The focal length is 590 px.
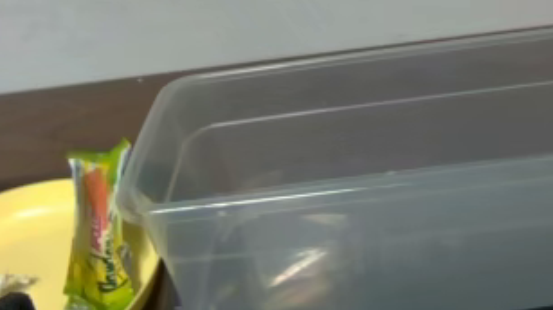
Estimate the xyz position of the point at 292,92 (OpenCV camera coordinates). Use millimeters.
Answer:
(11, -38, 355)

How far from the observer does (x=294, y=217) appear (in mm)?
247

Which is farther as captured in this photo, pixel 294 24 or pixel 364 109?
pixel 294 24

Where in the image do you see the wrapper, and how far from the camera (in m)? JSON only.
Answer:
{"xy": [96, 242], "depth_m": 0.362}

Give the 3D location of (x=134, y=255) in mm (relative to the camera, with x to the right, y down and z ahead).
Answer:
(-86, 61, 367)

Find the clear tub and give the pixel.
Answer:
(471, 199)

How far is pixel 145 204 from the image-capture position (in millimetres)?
249

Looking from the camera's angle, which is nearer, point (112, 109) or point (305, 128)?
point (305, 128)

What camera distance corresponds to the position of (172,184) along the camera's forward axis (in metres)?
0.31

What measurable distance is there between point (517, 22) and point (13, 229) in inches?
19.91

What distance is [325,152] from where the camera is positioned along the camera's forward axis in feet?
1.24

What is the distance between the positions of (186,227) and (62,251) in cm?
17.6

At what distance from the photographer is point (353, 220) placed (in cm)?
25.0

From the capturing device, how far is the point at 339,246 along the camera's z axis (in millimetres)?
262

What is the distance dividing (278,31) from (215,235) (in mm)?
390

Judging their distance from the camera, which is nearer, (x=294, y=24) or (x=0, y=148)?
(x=0, y=148)

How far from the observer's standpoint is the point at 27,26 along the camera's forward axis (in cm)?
61.1

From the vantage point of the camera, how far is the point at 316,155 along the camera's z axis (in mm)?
379

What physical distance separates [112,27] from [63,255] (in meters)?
0.30
